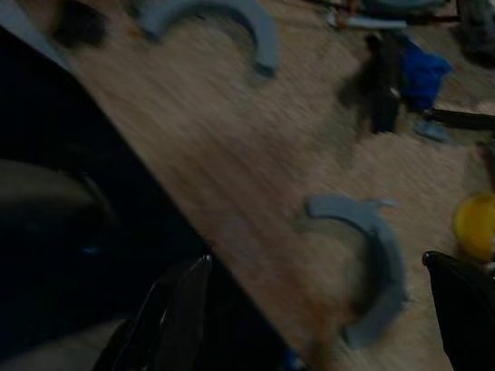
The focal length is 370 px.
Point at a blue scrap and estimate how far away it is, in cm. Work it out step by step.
Location: (426, 70)
Endpoints: (405, 97), (427, 54)
Size in pixels = sqrt((427 - 405)**2 + (97 - 54)**2) = 48 px
True size ~ 2.0 cm
Distance = focal length * true size / size in pixels = 370 * 2.0 / 48 = 15.4 cm
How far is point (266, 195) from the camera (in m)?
0.16
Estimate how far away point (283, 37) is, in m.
0.17
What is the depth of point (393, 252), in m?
0.15
